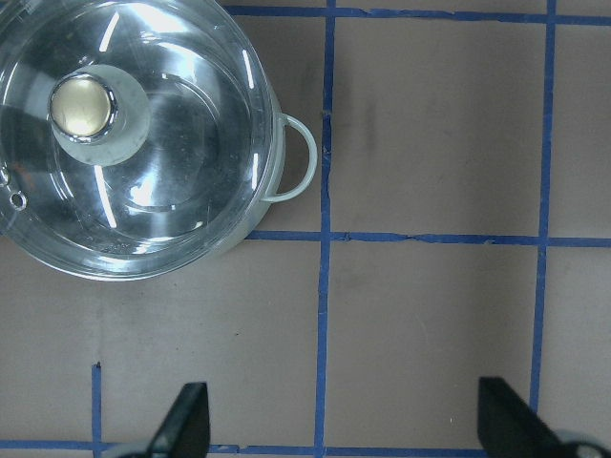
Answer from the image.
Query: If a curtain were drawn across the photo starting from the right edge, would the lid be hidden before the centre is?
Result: No
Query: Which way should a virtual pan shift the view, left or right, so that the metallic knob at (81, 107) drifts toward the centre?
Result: Left
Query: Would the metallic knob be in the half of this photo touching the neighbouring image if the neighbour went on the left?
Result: Yes
